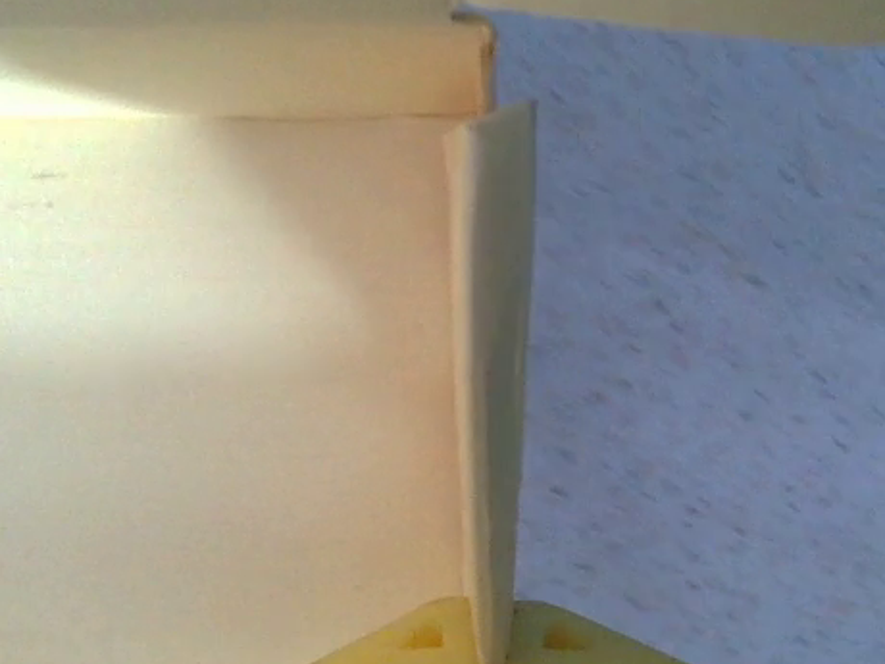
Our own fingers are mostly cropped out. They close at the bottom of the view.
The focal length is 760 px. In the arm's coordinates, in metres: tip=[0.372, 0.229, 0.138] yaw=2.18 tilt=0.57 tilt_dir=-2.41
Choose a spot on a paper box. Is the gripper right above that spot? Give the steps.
Paper box: at (201, 172)
Spot straight below the gripper: (530, 527)
Offset right in the picture ≈ -0.031 m
Offset up in the picture ≈ 0.055 m
Picture right, in the arm's axes = (cos(yaw), sin(yaw)) = (cos(2.18), sin(2.18)) = (-0.572, 0.820)
Picture up, in the arm's axes = (-sin(yaw), cos(yaw)) = (-0.820, -0.572)
Move = offset right · picture right + offset up · picture up = -0.031 · (-0.572, 0.820) + 0.055 · (-0.820, -0.572) = (-0.027, -0.057) m
Target = tip + move = (0.372, 0.229) + (-0.027, -0.057) = (0.345, 0.172) m
Distance to move = √((-0.027)² + (-0.057)²) = 0.063 m
Lined up (within 0.02 m)? 0.063 ≥ 0.02, so no
